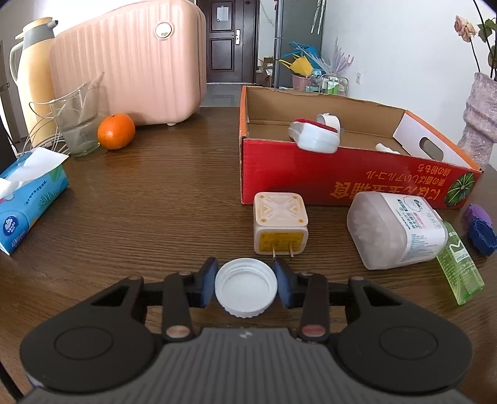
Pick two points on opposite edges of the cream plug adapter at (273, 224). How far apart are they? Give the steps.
Actual size ≈ 4.0 cm
Edges: (253, 224), (307, 224)
Apparent size = 307 − 253 = 54 px
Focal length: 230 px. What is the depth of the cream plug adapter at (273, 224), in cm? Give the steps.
Distance = focal length × actual size / apparent size = 230 × 4.0 / 54 = 17.0 cm
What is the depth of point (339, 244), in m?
0.193
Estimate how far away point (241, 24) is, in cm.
334.3
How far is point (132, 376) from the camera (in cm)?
3.8
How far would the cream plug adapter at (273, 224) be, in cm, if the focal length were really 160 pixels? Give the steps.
Distance = focal length × actual size / apparent size = 160 × 4.0 / 54 = 11.9 cm
